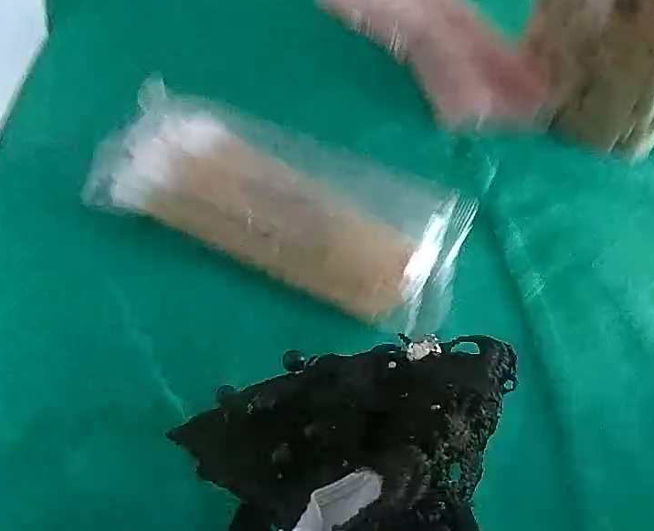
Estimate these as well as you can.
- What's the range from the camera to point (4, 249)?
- About 19.8 cm
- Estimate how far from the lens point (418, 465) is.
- About 10.0 cm
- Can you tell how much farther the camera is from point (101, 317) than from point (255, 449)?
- About 7.3 cm
